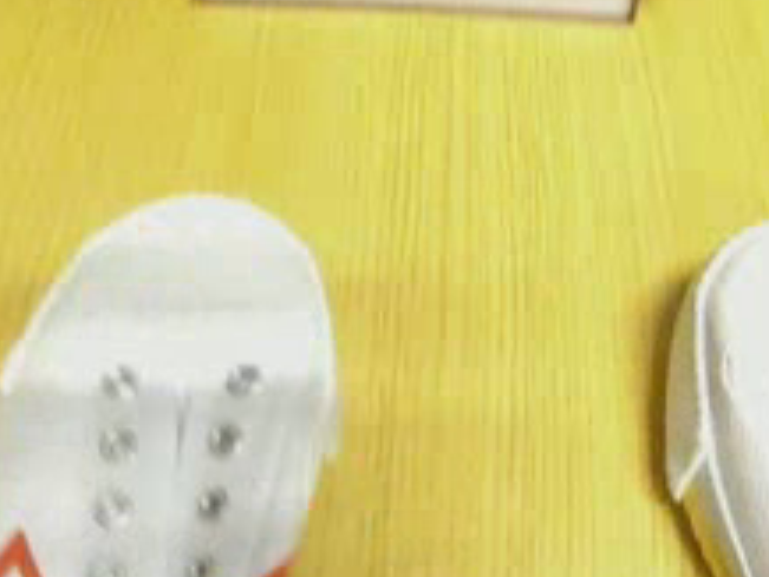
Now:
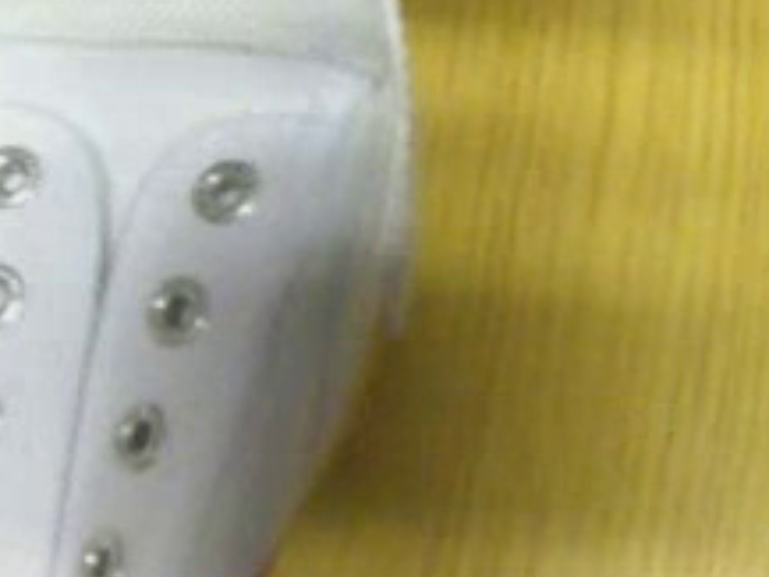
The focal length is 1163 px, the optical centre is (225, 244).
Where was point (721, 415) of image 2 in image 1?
[526, 482]
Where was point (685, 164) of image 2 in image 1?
[489, 347]
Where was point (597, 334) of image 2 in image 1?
[448, 445]
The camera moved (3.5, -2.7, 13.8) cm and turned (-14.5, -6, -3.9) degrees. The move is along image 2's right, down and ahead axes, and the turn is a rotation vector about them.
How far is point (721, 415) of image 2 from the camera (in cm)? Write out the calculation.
Match in image 1: (526, 482)
Lens distortion: too large to triangulate
Estimated depth ≈ 17.0 cm
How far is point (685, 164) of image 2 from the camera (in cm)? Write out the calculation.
Match in image 1: (489, 347)
Lens distortion: too large to triangulate
Estimated depth ≈ 18.8 cm
